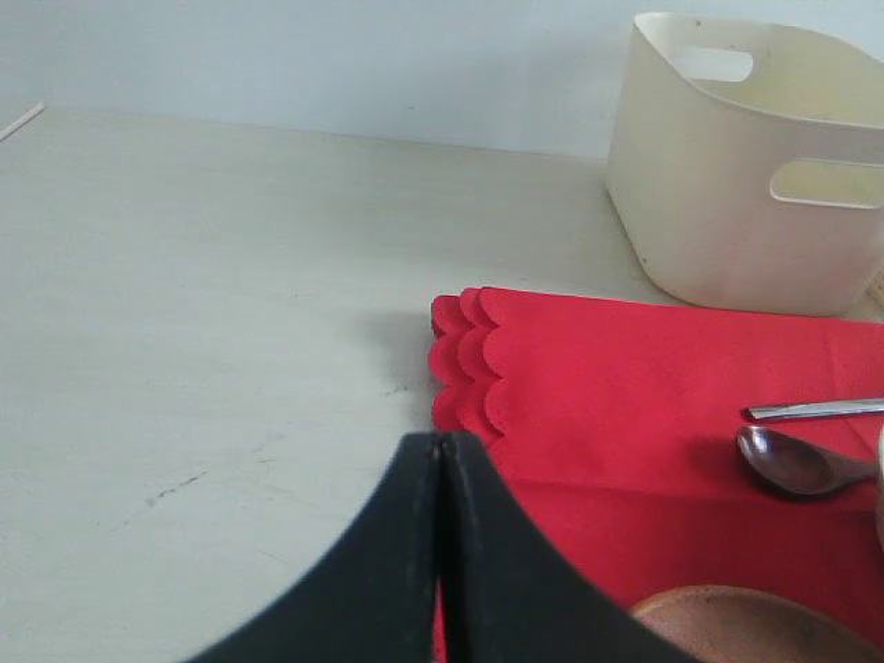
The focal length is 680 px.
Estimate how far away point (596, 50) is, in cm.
62.1
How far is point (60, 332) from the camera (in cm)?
40.0
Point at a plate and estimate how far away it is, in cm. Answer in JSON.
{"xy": [723, 625], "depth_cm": 27.7}
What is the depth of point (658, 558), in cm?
30.6
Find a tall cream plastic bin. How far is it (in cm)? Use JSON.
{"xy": [747, 183], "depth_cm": 40.9}
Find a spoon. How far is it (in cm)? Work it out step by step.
Pixel: (803, 468)
Edges: (740, 448), (850, 483)
Size in pixels = sqrt((850 - 740)^2 + (483 - 448)^2) = 115 px
Real size: about 5.9 cm
Distance from the camera = focal length * real size / size in pixels = 680 * 5.9 / 115 = 34.9 cm
